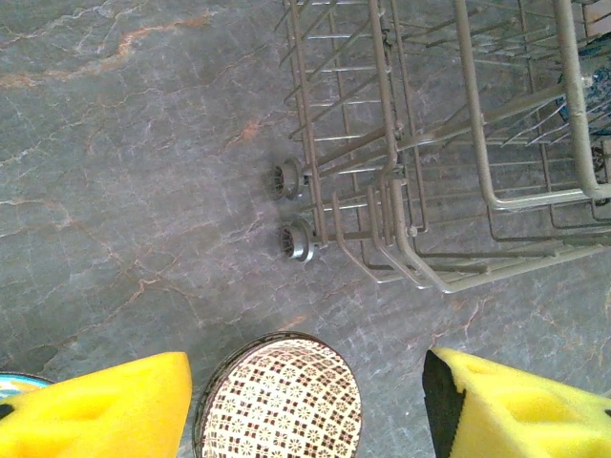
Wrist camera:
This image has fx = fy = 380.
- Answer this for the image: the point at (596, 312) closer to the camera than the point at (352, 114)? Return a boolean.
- False
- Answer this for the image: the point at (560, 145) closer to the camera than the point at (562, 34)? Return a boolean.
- False
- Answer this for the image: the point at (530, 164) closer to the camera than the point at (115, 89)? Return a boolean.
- False
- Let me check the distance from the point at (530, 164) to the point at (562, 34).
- About 16.7 inches apart.
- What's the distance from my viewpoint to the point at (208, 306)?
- Somewhere near 11.7 inches.
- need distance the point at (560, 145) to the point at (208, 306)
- That's roughly 20.4 inches.
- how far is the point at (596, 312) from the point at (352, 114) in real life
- 18.0 inches or so.
